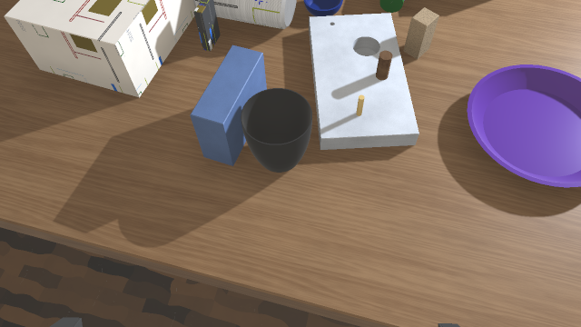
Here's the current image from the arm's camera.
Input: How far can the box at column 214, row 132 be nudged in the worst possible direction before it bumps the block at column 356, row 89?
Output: 2 inches.
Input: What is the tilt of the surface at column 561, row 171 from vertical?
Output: 88 degrees.
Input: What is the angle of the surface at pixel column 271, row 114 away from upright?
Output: 10 degrees.
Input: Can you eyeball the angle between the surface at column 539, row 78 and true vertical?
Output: 46 degrees.
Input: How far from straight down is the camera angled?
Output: 32 degrees.
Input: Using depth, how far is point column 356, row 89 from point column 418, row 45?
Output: 4 inches.
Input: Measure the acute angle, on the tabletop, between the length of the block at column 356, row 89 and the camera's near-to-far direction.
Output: 1 degree.
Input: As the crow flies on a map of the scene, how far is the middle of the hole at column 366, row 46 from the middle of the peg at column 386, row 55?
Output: 2 inches.
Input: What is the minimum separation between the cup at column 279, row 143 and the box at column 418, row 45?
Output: 7 inches.
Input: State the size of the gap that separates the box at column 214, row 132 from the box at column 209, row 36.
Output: 3 inches.
